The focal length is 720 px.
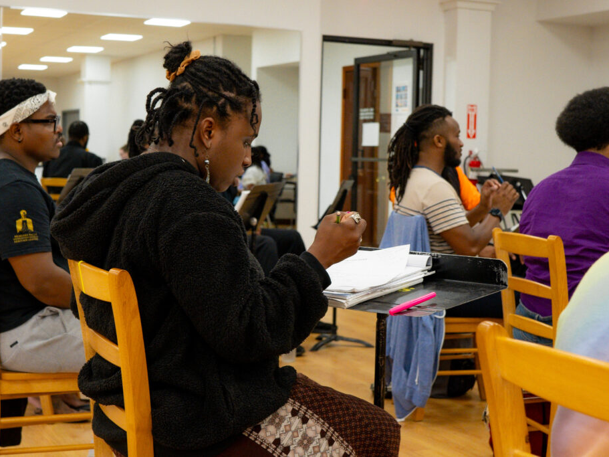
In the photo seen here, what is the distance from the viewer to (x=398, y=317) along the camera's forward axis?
3.00 m

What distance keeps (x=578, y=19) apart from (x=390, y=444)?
6913 millimetres

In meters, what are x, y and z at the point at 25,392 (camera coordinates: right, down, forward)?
(-0.82, 0.48, 2.11)

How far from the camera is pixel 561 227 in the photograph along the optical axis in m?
2.32

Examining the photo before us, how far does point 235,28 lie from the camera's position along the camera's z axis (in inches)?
232

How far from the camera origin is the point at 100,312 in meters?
1.35

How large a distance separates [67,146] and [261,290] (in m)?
4.88

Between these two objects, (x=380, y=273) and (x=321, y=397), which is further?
(x=380, y=273)

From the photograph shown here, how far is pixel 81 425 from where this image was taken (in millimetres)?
2916

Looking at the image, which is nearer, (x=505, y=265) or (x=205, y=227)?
(x=205, y=227)

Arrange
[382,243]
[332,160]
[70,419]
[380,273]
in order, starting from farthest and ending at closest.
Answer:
[332,160] > [382,243] > [70,419] > [380,273]

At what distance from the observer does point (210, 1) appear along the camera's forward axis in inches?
228

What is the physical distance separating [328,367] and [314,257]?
2581mm

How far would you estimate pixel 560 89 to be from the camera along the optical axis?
7.63 m

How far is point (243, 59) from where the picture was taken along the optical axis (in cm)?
602

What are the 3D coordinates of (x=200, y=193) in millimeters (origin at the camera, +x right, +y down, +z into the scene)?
(-175, -60, 1203)

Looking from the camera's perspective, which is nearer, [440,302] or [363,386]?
[440,302]

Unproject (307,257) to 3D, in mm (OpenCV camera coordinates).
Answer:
(5, 55, 1336)

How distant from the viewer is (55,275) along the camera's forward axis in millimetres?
2152

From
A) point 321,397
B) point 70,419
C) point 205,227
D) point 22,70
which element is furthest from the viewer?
point 22,70

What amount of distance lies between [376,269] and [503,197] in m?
1.47

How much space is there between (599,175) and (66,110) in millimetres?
4422

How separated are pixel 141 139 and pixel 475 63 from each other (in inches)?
238
